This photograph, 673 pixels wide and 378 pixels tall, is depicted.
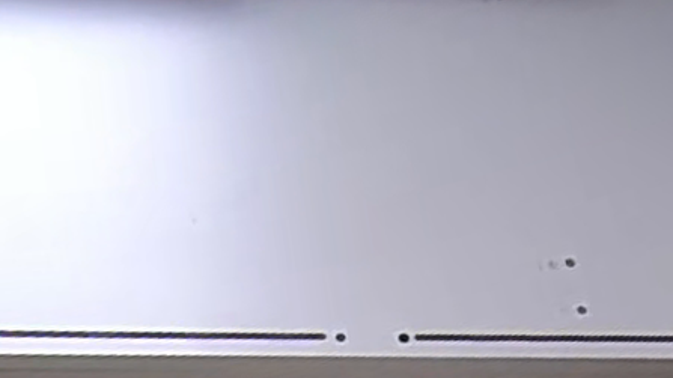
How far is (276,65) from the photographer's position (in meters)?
0.728

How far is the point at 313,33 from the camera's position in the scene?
73.6 centimetres

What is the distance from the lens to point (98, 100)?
2.318 ft

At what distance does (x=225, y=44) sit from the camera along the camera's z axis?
28.70 inches

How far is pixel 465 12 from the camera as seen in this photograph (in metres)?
0.749

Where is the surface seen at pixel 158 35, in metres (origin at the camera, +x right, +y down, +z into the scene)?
(-0.125, -0.108, 0.727)

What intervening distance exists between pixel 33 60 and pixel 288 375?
280 mm

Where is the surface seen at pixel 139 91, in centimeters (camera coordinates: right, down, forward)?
(-13.6, -6.8, 71.4)

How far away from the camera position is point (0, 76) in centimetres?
69.2

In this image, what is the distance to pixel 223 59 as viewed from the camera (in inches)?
28.64

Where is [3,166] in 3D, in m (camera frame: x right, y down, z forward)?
(-0.216, -0.015, 0.676)

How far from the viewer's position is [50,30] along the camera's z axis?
71.6 cm

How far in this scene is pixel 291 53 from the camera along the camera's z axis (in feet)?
2.399
